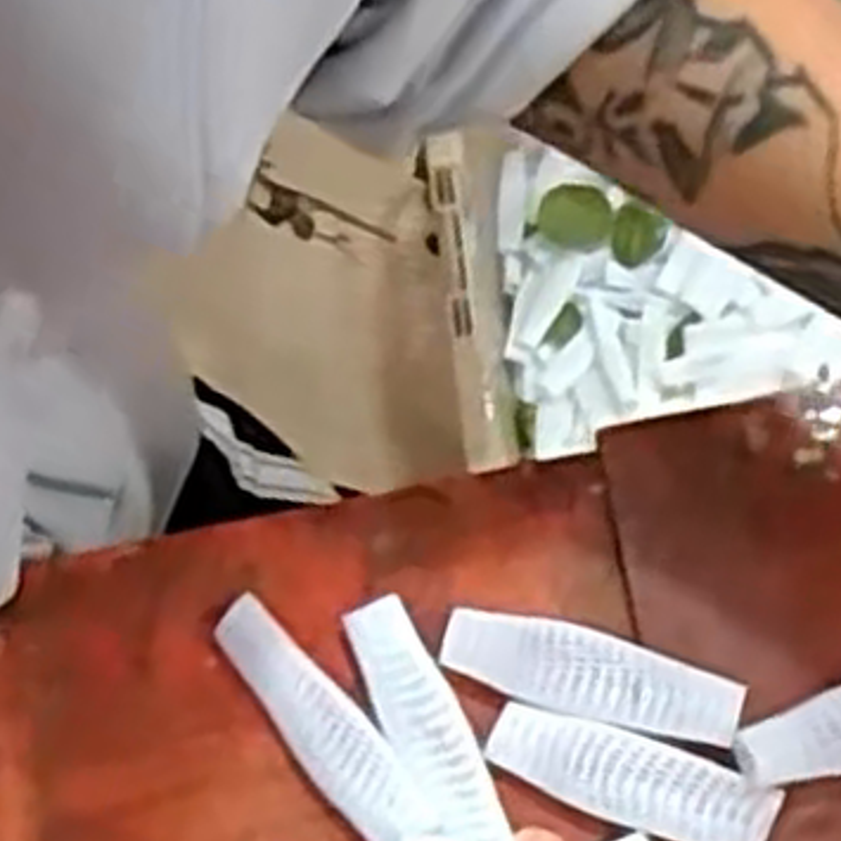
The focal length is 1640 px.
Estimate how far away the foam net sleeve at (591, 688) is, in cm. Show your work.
Opposite edges: (441, 636), (740, 716)
Actual span ~ 9.1 cm
Span in the image = sqrt((740 - 441)**2 + (716 - 636)**2) = 310 px
Depth = focal length * actual span / span in the image = 1640 * 9.1 / 310 = 48.1 cm
